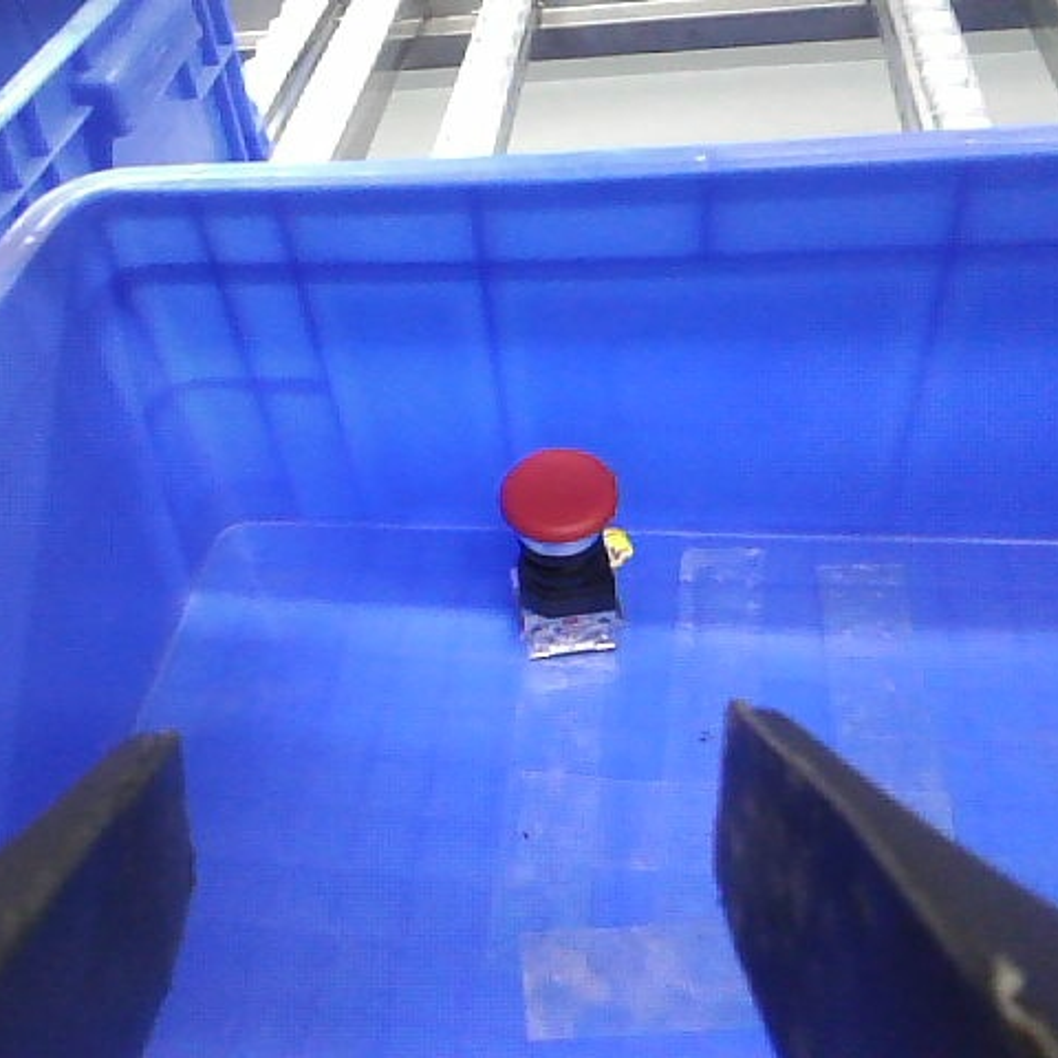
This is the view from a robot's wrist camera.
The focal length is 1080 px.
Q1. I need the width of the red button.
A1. 36 millimetres

